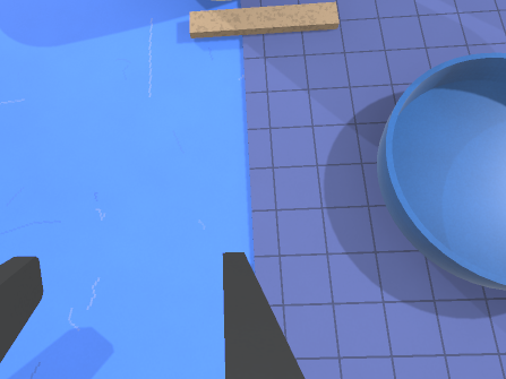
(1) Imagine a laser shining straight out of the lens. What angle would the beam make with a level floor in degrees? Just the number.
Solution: 72
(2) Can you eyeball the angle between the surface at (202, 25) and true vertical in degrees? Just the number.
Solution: 89
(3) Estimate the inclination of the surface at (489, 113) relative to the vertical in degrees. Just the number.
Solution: 90
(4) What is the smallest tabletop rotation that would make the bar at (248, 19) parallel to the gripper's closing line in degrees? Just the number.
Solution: 1
